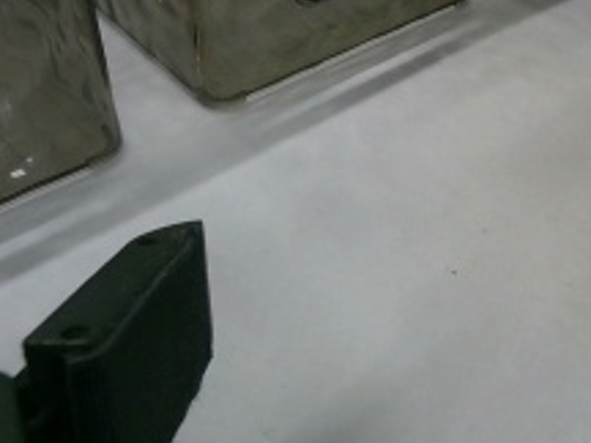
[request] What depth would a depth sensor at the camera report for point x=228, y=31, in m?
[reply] 0.194
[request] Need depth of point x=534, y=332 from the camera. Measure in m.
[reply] 0.159
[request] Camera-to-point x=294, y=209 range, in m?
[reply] 0.186
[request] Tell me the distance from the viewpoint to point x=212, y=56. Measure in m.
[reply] 0.199
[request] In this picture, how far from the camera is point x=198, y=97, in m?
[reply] 0.220
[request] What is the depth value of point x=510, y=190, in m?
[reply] 0.195
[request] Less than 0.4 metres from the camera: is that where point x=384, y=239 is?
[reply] Yes.
